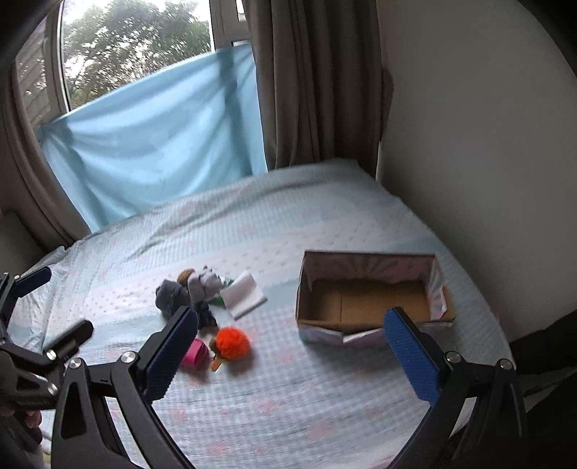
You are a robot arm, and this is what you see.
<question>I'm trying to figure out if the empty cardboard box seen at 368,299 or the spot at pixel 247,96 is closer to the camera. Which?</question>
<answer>the empty cardboard box seen at 368,299</answer>
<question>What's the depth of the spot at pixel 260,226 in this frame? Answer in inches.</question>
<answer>27.7 inches</answer>
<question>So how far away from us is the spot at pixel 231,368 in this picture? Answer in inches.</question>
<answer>16.4 inches</answer>
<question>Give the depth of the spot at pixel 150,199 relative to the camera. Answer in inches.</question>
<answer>40.2 inches</answer>
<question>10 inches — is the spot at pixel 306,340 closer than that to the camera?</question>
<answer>no</answer>
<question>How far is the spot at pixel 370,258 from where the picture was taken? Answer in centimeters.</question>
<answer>46.6 centimeters</answer>
